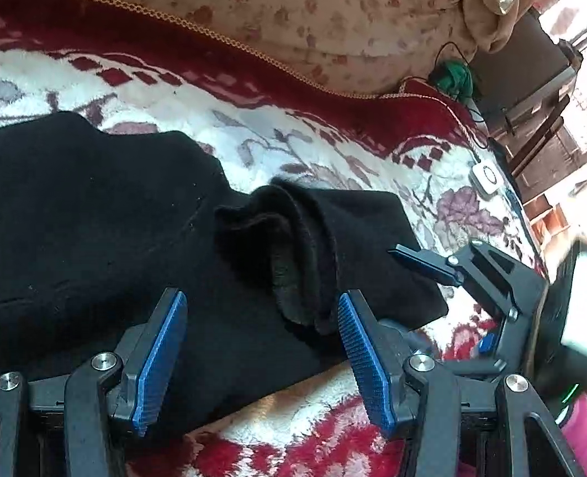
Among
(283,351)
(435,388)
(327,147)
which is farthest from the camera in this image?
(327,147)

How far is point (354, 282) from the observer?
0.195 m

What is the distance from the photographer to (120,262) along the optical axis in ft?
0.400

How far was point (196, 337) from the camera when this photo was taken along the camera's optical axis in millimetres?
145

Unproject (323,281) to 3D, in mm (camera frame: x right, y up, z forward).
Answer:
(16, -23, 180)

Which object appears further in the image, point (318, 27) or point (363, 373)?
point (318, 27)

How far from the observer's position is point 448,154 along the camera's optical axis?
58.6cm

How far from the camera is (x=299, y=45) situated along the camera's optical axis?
0.437 meters

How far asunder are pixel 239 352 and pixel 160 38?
1.083 feet

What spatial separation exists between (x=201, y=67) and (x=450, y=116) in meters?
0.530

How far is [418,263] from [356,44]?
1.455 ft

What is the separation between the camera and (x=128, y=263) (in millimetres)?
125

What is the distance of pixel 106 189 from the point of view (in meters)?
0.131

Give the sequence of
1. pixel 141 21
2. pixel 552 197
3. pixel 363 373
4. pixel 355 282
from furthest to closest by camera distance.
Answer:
pixel 552 197, pixel 141 21, pixel 355 282, pixel 363 373

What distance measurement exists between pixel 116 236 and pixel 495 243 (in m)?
0.589

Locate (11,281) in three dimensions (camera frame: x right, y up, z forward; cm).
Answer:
(-9.1, -1.6, 8.2)

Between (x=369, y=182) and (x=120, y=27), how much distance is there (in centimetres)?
34.0

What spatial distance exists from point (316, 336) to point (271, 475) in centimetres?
8.7

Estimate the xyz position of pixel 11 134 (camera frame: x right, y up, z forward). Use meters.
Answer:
(-0.119, 0.043, 0.102)

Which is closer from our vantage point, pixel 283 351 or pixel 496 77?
pixel 283 351

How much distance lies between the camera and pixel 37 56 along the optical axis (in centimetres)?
18.1

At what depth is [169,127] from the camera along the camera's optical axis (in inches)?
9.12
